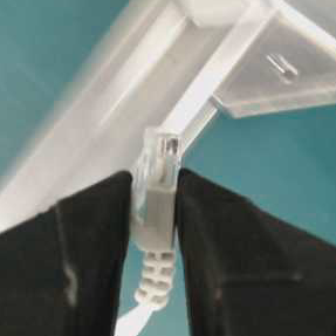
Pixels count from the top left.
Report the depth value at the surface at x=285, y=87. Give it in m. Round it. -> Roughly 0.22 meters.
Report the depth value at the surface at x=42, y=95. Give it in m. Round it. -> Roughly 0.24 meters.
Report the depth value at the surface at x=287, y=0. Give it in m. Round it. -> Roughly 0.21 meters.
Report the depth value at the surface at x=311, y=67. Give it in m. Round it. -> Roughly 0.22 meters.
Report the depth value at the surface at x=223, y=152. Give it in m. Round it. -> Roughly 0.23 meters.
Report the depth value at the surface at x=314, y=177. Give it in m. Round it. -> Roughly 0.23 meters.
